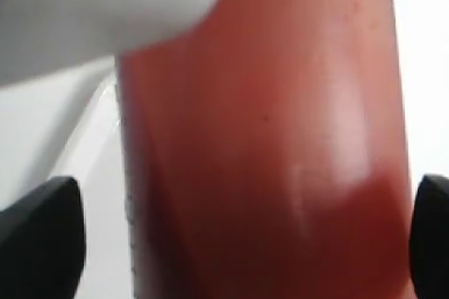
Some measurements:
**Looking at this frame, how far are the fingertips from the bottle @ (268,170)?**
2.4 cm

